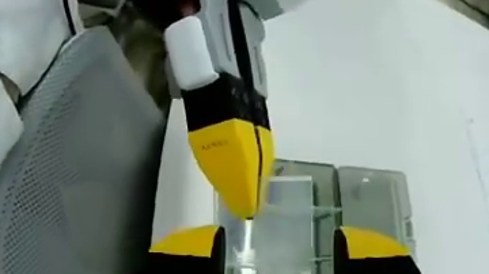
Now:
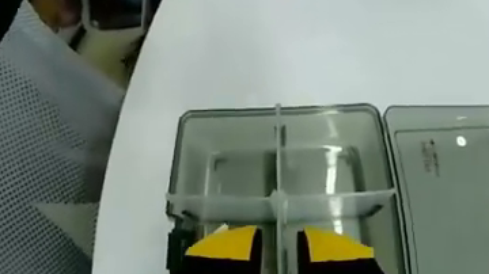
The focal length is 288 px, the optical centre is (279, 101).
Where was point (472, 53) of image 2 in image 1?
[391, 130]
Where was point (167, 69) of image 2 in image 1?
hidden
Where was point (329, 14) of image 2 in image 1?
[307, 87]
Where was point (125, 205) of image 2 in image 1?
[176, 202]
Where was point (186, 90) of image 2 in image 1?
hidden
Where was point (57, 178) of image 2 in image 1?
[123, 180]
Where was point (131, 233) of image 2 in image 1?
[181, 221]
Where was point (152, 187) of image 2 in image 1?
[196, 191]
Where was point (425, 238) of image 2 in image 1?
hidden
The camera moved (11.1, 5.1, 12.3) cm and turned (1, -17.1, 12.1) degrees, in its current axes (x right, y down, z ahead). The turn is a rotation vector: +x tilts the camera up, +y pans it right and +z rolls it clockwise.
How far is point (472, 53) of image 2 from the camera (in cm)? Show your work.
Same point in image 1: (391, 130)
Lens distortion: too large to triangulate
Estimated depth ~ 24.1 cm
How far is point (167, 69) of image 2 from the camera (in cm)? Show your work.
Same point in image 1: hidden, so can't triangulate
Estimated depth ~ 24.4 cm
